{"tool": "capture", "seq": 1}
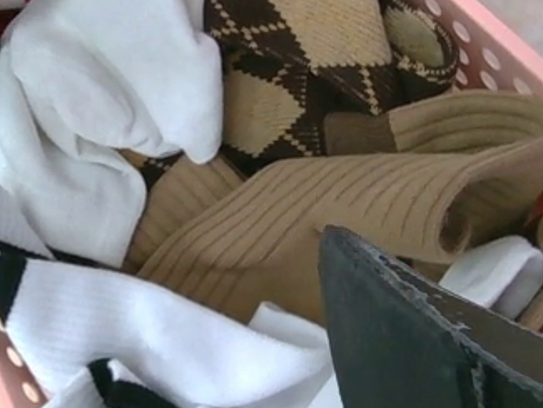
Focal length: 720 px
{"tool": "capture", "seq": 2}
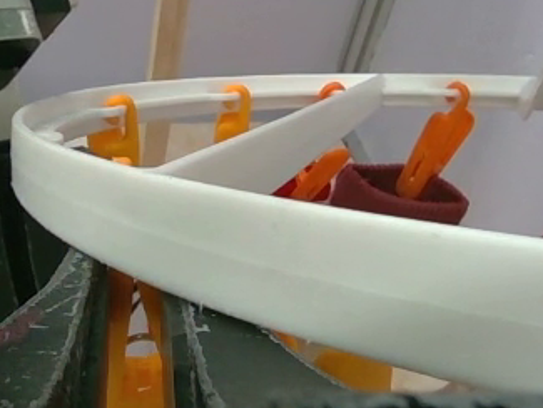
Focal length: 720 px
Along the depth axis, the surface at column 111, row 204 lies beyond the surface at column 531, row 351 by 28 mm.
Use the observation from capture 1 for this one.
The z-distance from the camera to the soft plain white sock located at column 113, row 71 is 262 mm.
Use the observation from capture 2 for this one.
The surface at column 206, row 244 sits 101 mm from the camera.
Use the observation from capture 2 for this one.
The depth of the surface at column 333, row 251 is 91 mm.
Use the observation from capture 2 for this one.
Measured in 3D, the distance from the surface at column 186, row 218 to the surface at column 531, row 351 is 46 mm.
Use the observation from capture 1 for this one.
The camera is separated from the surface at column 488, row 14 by 245 mm.
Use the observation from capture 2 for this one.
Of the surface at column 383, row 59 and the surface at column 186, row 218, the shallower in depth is the surface at column 186, row 218.
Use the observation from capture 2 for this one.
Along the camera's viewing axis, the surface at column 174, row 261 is 104 mm out.
